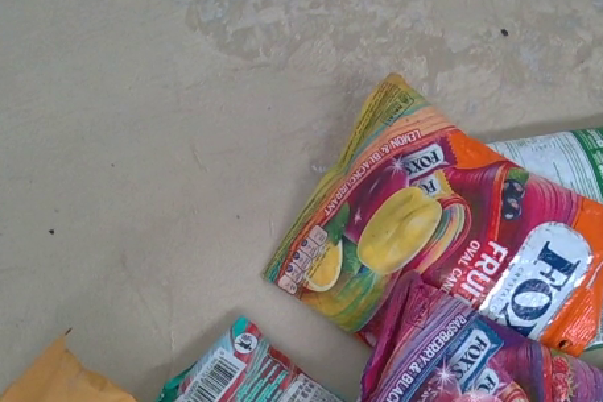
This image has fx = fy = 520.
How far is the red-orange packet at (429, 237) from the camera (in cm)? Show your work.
True span ≈ 16.6 cm
Endpoints: (326, 174), (592, 338)
Apparent span = √((592 - 326)² + (338 - 174)²) = 312 px
Distance from the camera = focal length · true span / apparent span = 520 · 16.6 / 312 = 27.7 cm
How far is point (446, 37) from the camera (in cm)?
34.2
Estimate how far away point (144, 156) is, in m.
0.315
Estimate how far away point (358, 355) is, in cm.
28.7
